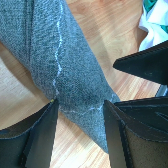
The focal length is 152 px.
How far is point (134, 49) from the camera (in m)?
0.305
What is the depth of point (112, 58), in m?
0.251
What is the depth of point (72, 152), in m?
0.195
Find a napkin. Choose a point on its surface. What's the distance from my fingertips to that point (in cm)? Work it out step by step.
Where the fingertips would meet: at (80, 104), depth ≈ 14.9 cm
Napkin: at (70, 69), depth ≈ 13.4 cm
Forward = object depth - fingertip depth = 13.4 - 14.9 = -1.5 cm
Right of the fingertips ≈ -0.9 cm
Down from the fingertips ≈ -3.3 cm
Total distance = √(forward² + right² + down²) = √((-1.5)² + (-0.9)² + (-3.3)²) = 3.7 cm
